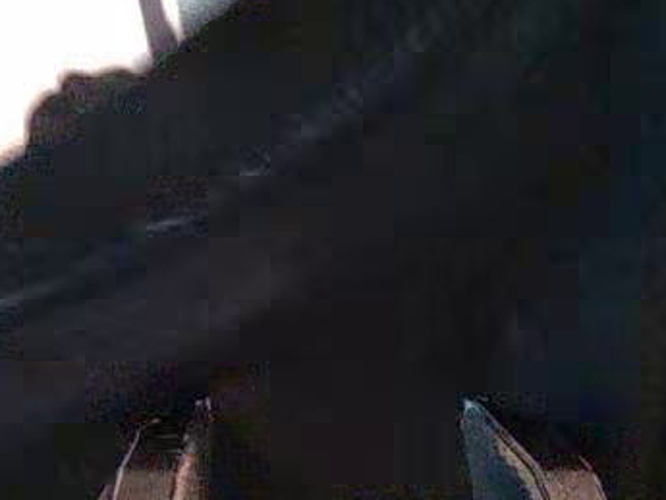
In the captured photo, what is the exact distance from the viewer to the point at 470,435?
0.341ft

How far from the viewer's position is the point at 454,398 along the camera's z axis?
0.355 ft

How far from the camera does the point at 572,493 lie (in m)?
0.081

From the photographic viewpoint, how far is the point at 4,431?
93 mm

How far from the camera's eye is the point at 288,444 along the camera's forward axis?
0.102 metres

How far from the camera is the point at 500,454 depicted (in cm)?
9.3

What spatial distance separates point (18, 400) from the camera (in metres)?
0.093

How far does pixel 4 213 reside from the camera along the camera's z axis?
3.69 inches
